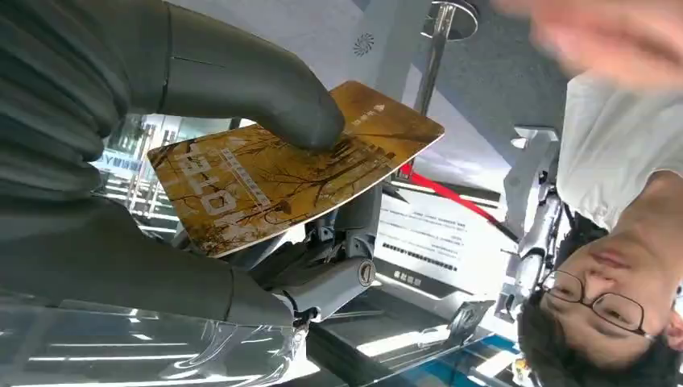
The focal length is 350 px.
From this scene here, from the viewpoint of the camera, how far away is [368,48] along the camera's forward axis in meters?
1.29

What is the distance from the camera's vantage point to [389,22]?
1.25 metres

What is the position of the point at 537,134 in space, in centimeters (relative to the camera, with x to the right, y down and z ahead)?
(172.5, -54.4, 305.1)

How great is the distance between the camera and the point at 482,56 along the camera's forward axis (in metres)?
2.16

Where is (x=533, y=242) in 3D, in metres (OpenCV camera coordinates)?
(0.860, 0.207, 1.554)

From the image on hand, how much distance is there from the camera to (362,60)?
1.29 m

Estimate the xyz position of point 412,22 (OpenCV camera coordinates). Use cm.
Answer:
(27.0, -65.8, 132.0)

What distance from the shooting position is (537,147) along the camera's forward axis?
303.1 centimetres

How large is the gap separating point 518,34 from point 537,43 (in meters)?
0.13

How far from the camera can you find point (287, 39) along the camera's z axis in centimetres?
264.0

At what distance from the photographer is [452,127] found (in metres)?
3.58

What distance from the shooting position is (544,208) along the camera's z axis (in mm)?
1547

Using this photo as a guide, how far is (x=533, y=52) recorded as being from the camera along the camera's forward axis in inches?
77.57
